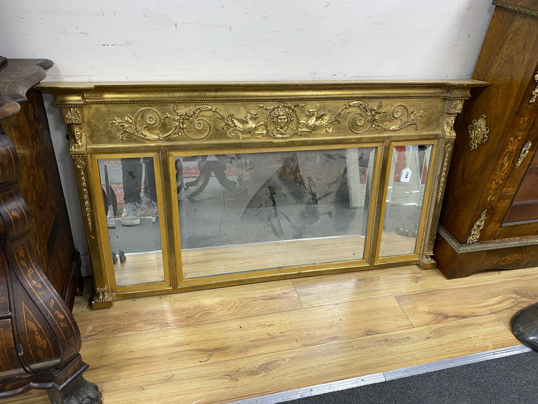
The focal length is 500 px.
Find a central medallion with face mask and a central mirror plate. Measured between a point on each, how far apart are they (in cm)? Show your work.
Central medallion with face mask: pixel (281, 120), depth ≈ 144.3 cm
Central mirror plate: pixel (271, 210), depth ≈ 160.7 cm
Gap in the image plane ≈ 26.6 cm
Depth gap = 160.7 - 144.3 = 16.4 cm
Distance = sqrt(gap in the image plane^2 + depth gap^2) = sqrt(26.6^2 + 16.4^2) = 31.2 cm
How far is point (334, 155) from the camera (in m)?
1.559
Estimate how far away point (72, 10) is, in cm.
127.6
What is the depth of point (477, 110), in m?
1.550
